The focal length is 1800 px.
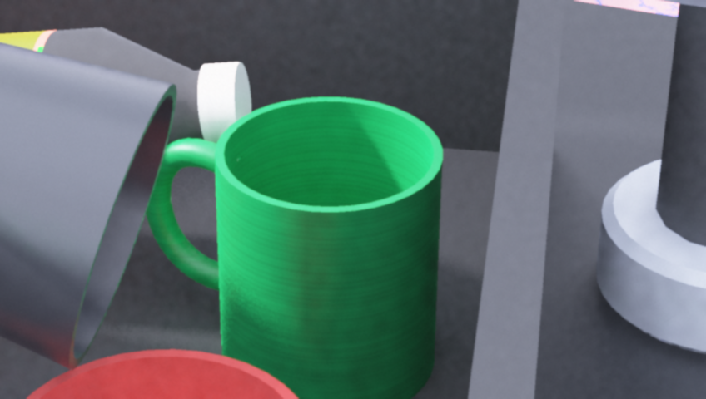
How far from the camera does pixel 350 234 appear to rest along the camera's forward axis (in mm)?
580

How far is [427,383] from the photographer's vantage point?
63.9 cm

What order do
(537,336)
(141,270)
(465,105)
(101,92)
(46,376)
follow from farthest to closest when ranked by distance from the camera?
(465,105)
(141,270)
(46,376)
(101,92)
(537,336)

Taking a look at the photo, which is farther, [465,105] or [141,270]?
[465,105]

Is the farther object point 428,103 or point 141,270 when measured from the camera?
point 428,103

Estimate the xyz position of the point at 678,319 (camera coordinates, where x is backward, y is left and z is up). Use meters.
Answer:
(-0.653, -0.118, -0.044)

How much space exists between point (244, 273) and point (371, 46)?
18.6cm

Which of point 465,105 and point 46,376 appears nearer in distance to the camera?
point 46,376

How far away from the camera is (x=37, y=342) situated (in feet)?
1.470

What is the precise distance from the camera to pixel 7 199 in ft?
1.413

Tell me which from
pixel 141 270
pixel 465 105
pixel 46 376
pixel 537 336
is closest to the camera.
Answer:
pixel 537 336

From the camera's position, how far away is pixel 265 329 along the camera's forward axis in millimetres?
607

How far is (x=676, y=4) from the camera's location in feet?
9.446

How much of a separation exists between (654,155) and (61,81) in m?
0.393

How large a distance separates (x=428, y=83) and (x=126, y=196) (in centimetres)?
28.3

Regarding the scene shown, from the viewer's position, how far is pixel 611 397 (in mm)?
638

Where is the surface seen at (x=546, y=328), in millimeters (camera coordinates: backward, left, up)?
(-673, -72, -48)

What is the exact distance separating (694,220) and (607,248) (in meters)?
0.036

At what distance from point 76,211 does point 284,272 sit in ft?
0.553

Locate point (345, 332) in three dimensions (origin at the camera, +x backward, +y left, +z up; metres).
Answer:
(-0.601, 0.002, -0.044)

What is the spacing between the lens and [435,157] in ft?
1.984

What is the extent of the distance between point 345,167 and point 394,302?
0.069 meters

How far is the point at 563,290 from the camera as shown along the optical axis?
2.278 ft
